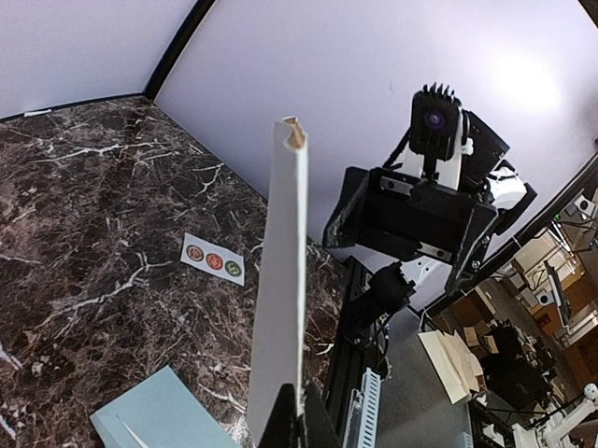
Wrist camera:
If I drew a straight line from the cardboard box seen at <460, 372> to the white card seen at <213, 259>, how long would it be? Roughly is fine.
747 millimeters

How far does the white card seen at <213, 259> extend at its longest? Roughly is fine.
112 millimeters

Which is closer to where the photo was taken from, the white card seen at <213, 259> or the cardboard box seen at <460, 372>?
the white card

